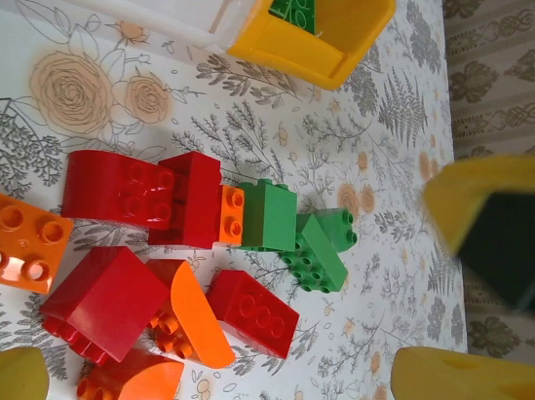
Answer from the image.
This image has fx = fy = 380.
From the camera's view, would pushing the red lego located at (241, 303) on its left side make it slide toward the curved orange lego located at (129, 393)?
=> No
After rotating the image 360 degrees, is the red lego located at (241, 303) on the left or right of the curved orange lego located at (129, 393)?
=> Right
